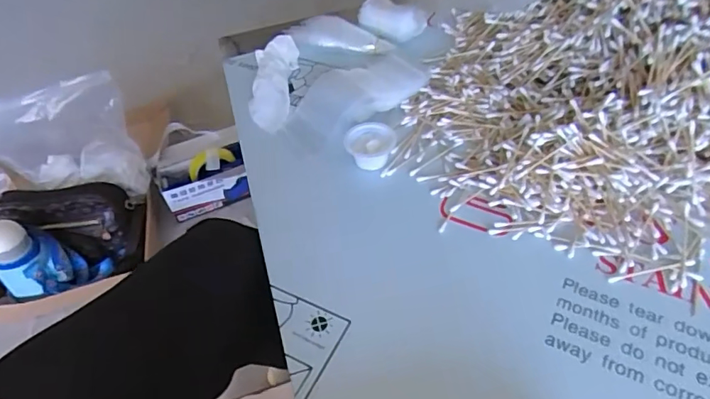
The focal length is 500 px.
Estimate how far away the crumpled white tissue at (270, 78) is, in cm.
63.5
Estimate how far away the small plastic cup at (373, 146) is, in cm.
53.6
